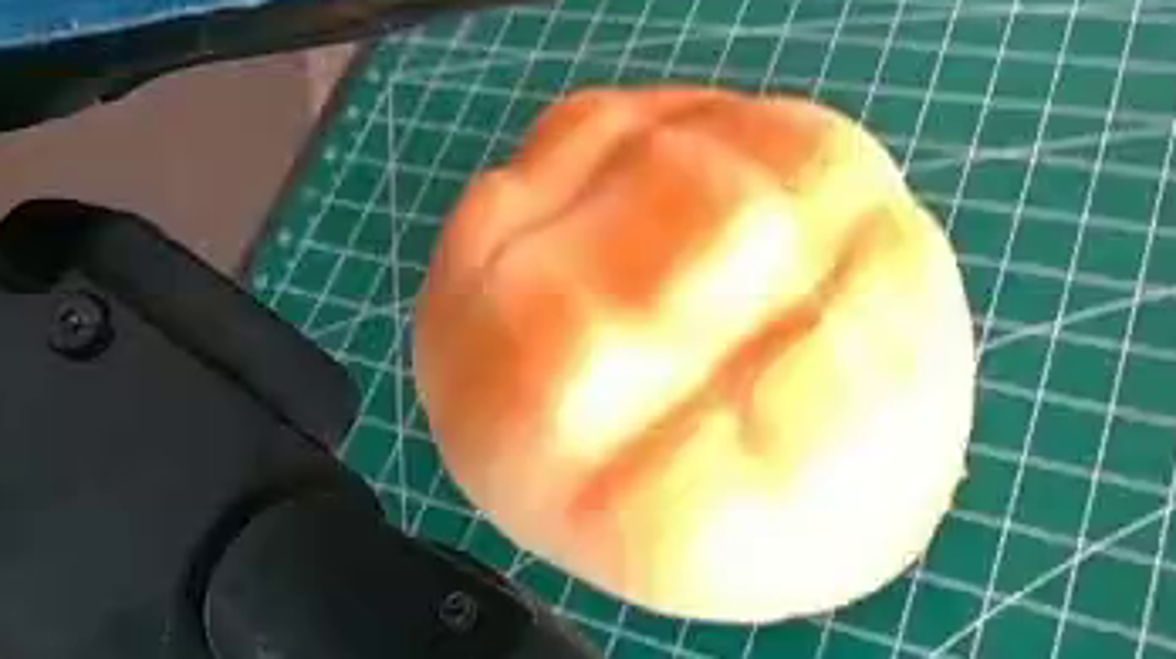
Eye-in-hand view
Is the bun at x=704, y=356's width bigger than 0.05 m?

Yes.

i need the depth for the bun at x=704, y=356
Round it.

Roughly 0.16 m.

